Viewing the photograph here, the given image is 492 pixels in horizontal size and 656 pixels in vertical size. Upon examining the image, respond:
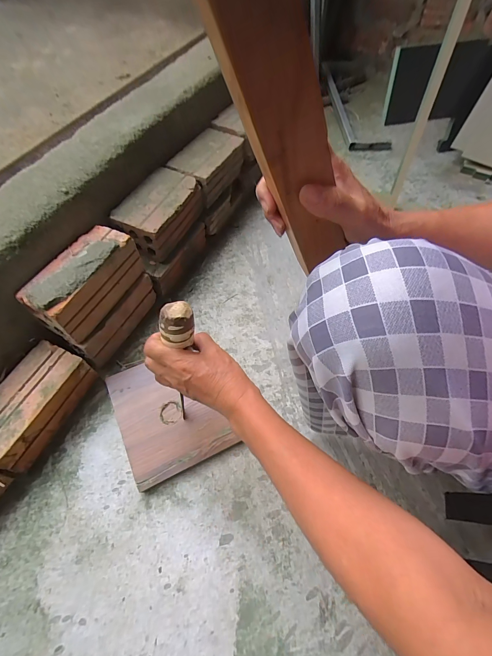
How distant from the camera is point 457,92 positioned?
2.925 feet

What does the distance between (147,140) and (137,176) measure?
0.227 ft

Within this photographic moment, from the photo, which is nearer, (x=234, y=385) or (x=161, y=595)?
(x=234, y=385)

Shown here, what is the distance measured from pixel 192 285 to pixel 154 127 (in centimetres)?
29.6

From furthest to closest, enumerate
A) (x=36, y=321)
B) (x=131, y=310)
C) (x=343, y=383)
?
(x=131, y=310) > (x=36, y=321) > (x=343, y=383)

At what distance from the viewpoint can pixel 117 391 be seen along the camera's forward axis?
496mm

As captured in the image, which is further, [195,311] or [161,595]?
[195,311]

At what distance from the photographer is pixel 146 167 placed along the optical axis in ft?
1.884

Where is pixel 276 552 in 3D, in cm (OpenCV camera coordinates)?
(4.1, 30.1, 41.3)

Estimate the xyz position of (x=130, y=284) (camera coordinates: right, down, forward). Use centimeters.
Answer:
(-19.5, -7.4, 52.2)

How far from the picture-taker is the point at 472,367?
0.173m

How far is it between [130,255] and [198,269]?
0.182m

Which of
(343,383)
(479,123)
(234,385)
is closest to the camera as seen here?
(343,383)

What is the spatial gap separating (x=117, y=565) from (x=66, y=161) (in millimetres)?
589

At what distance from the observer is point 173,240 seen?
56.5 centimetres

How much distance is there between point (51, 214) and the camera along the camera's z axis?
44.3 cm

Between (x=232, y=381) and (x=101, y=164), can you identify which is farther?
(x=101, y=164)

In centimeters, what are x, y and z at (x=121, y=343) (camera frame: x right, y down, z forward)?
(-21.9, 2.8, 54.2)

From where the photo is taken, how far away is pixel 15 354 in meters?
0.448

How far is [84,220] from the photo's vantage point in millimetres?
489

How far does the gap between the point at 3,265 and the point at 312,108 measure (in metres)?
0.424

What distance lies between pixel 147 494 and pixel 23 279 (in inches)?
13.81

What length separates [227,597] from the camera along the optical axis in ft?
1.272
